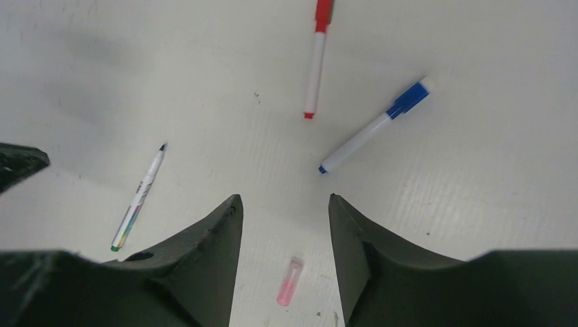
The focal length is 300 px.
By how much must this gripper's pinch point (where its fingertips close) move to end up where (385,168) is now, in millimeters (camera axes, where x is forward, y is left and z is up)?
(97, -82, 16)

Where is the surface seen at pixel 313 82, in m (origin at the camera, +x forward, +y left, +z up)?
(0.256, -0.021, 0.073)

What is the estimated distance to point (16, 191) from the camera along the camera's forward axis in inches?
14.64

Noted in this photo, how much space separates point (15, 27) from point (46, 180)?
0.617 ft

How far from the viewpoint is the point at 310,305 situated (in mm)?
273

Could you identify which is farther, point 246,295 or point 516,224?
point 246,295

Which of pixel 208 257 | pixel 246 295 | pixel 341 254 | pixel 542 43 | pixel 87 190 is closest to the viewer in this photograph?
pixel 208 257

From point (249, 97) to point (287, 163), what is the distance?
0.072m

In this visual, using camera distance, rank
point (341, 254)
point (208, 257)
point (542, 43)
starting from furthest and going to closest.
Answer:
1. point (542, 43)
2. point (341, 254)
3. point (208, 257)

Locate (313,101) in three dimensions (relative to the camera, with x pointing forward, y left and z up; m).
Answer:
(0.256, -0.021, 0.056)

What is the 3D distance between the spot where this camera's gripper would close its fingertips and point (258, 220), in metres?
0.139

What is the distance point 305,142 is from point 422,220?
0.118 m

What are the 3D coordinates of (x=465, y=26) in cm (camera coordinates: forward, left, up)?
(22.5, -13.6, 10.8)

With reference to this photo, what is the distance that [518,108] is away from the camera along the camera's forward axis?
0.219 metres

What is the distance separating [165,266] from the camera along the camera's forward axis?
6.2 centimetres

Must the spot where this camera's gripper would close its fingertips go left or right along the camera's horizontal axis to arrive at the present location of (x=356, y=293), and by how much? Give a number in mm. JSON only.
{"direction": "right", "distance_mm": 22}

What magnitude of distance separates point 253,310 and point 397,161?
0.198 metres

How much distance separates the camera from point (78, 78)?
33.2 centimetres

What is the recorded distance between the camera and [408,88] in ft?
0.781

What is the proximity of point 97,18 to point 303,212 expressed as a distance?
0.307m

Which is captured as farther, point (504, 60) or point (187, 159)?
point (187, 159)

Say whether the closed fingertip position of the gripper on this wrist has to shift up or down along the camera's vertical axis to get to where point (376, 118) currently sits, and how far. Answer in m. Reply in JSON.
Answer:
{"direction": "up", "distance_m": 0.058}

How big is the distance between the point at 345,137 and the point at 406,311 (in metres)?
0.205

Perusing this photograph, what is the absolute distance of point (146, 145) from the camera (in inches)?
12.26

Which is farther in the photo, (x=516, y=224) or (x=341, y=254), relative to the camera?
(x=516, y=224)

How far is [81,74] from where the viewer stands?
33.0 centimetres

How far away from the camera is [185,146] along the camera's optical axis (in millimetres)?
299
